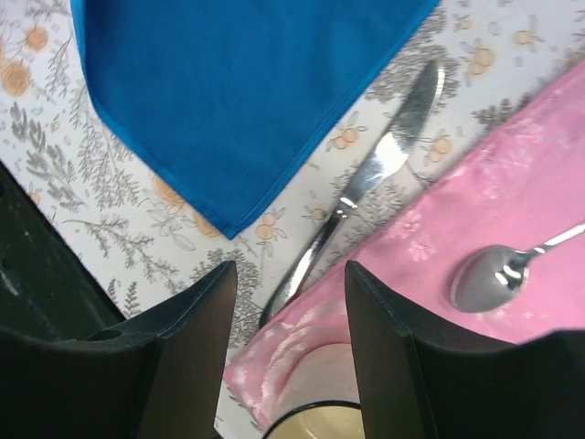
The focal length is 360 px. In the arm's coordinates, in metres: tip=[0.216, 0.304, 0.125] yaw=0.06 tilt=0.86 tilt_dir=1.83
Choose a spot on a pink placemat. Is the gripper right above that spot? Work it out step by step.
Pink placemat: at (521, 174)
Spot straight below the gripper: (325, 246)
Offset right in the picture ≈ 0.122 m
Offset up in the picture ≈ 0.048 m
Picture right, in the arm's axes = (cos(yaw), sin(yaw)) = (cos(0.06), sin(0.06)) = (0.998, 0.060)
Picture up, in the arm's axes = (-sin(yaw), cos(yaw)) = (-0.060, 0.998)
Move = offset right × picture right + offset up × picture up = 0.122 × (0.998, 0.060) + 0.048 × (-0.060, 0.998) = (0.119, 0.055) m
Target = tip + move = (0.216, 0.304) + (0.119, 0.055) = (0.335, 0.359) m
Distance to move = √(0.119² + 0.055²) = 0.131 m
Lined up (within 0.02 m)? 0.131 ≥ 0.02, so no
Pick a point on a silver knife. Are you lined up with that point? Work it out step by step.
Silver knife: at (366, 183)
Spot straight below the gripper: (325, 246)
Offset right in the picture ≈ 0.028 m
Offset up in the picture ≈ 0.044 m
Picture right, in the arm's axes = (cos(yaw), sin(yaw)) = (cos(0.06), sin(0.06)) = (0.998, 0.060)
Picture up, in the arm's axes = (-sin(yaw), cos(yaw)) = (-0.060, 0.998)
Move = offset right × picture right + offset up × picture up = 0.028 × (0.998, 0.060) + 0.044 × (-0.060, 0.998) = (0.025, 0.046) m
Target = tip + move = (0.216, 0.304) + (0.025, 0.046) = (0.241, 0.350) m
Distance to move = √(0.025² + 0.046²) = 0.052 m
Lined up (within 0.02 m)? 0.052 ≥ 0.02, so no
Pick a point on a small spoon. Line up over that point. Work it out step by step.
Small spoon: at (494, 274)
Spot straight below the gripper: (325, 246)
Offset right in the picture ≈ 0.106 m
Offset up in the picture ≈ -0.014 m
Picture right, in the arm's axes = (cos(yaw), sin(yaw)) = (cos(0.06), sin(0.06)) = (0.998, 0.060)
Picture up, in the arm's axes = (-sin(yaw), cos(yaw)) = (-0.060, 0.998)
Move = offset right × picture right + offset up × picture up = 0.106 × (0.998, 0.060) + (-0.014) × (-0.060, 0.998) = (0.107, -0.008) m
Target = tip + move = (0.216, 0.304) + (0.107, -0.008) = (0.323, 0.296) m
Distance to move = √(0.107² + (-0.008)²) = 0.107 m
Already lined up (within 0.02 m)? 0.107 ≥ 0.02, so no
